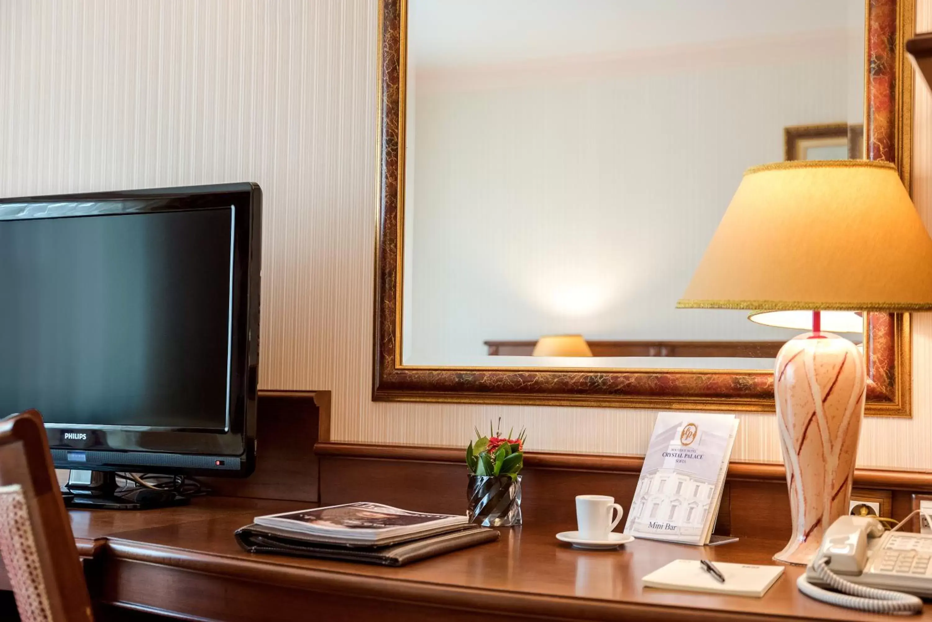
the white saucer at x=596, y=544 distance to camera - 7.3 feet
far object the leather folder at x=364, y=551 vs pixel x=537, y=423 - Pixel x=537, y=423
nearer the camera, the notepad at x=707, y=582 or pixel x=324, y=58 - The notepad at x=707, y=582
point-to-point distance the leather folder at x=364, y=551–pixel x=537, y=423 - 2.1 feet
pixel x=838, y=505 z distance from camera - 7.1 feet
